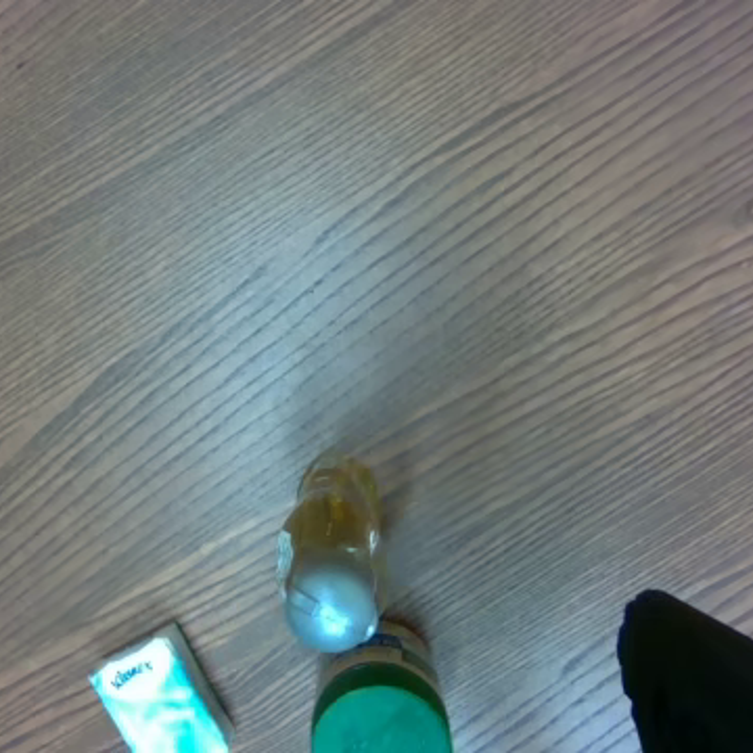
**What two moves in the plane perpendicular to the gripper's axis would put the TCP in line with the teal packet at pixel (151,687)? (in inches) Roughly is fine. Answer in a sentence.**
To line the gripper up with the teal packet at pixel (151,687) in its own frame, it should move 3 inches to the left and 10 inches down.

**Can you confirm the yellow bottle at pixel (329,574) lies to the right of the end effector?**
yes

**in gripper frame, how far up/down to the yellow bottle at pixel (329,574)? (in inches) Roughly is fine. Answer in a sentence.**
The up/down offset of the yellow bottle at pixel (329,574) from the tool axis, in the gripper frame, is 3 inches down.

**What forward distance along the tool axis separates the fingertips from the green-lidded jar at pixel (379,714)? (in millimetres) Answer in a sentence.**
Only counting the approach direction, the green-lidded jar at pixel (379,714) is forward of the fingertip plane by 144 millimetres.

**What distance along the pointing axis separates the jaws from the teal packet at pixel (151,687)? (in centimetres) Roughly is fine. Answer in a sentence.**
Measured along the approach axis, the fingertips are short of the teal packet at pixel (151,687) by 20 centimetres.

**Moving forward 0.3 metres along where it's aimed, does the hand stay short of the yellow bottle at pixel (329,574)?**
no

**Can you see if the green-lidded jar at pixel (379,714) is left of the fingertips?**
no

